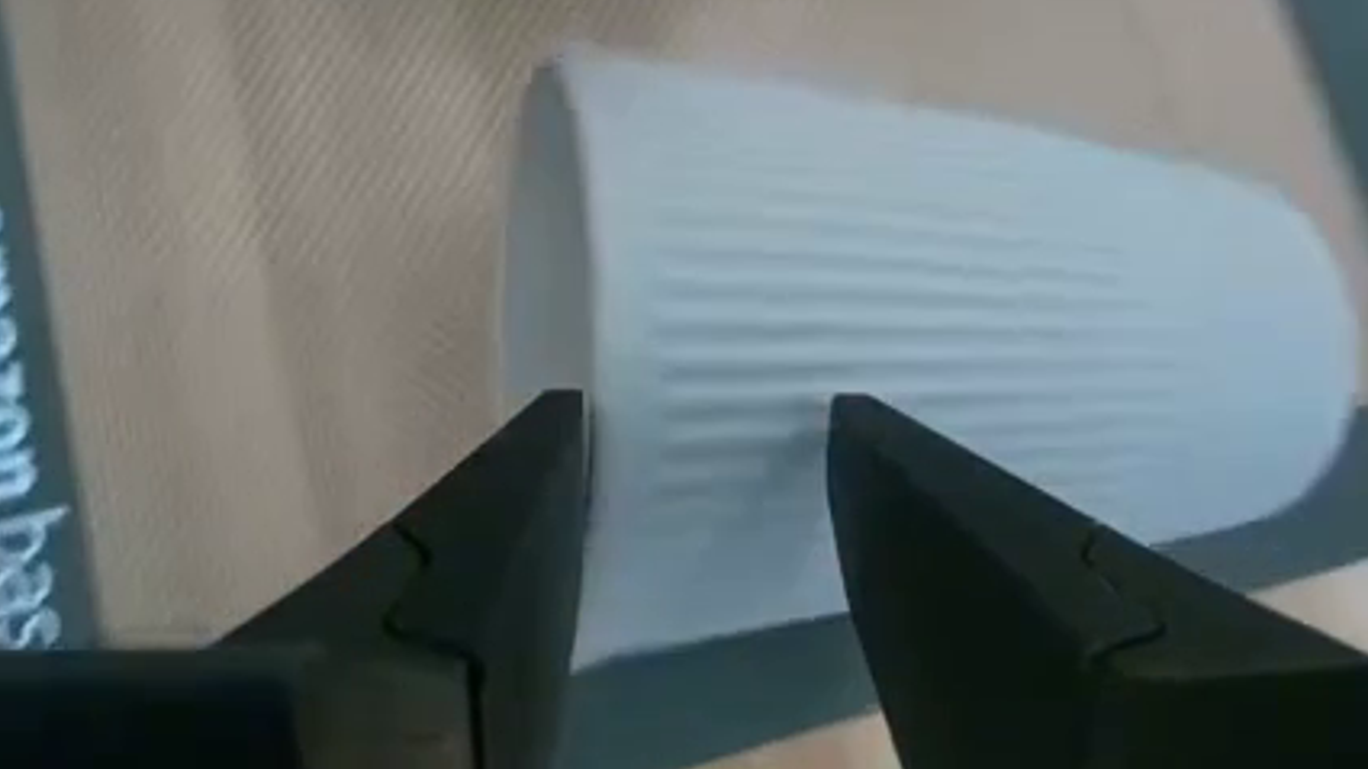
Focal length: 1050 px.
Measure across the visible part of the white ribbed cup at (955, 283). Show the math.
Actual span: about 13.5 cm
Edges: (503, 376), (1297, 213)
Span in the image = sqrt((1297 - 503)^2 + (376 - 213)^2) = 811 px
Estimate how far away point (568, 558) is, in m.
0.09
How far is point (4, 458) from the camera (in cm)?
17.3
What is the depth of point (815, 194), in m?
0.12
